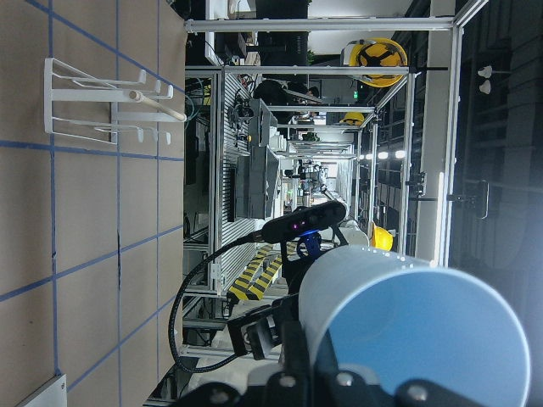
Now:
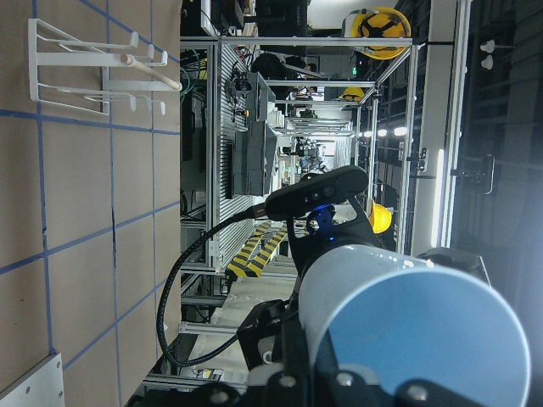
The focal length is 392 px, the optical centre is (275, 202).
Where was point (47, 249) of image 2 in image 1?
[55, 273]
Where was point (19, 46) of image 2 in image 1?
[36, 83]
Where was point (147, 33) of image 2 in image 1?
[154, 66]
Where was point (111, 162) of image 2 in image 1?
[118, 188]
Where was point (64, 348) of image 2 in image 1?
[69, 370]
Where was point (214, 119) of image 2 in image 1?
[217, 145]
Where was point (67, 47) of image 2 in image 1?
[80, 83]
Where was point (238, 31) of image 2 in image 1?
[241, 60]
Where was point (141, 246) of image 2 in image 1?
[144, 269]
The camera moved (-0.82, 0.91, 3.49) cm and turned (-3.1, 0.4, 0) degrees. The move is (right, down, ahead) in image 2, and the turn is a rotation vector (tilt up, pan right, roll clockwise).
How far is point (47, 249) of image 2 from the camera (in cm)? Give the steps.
In image 1: (55, 273)
Lens distortion: small
With the camera's turn undone = (55, 273) rotated by (3.1, -0.4, 0) degrees = (53, 252)
Shift in x = 53 - 47 = 6 px, too small to triangulate
Depth ≈ 70.9 cm
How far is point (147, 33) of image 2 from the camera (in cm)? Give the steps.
In image 1: (154, 66)
Lens distortion: small
With the camera's turn undone = (154, 66) rotated by (3.1, -0.4, 0) degrees = (148, 41)
Shift in y = 41 - 33 = 8 px, too small to triangulate
Depth ≈ 105.4 cm
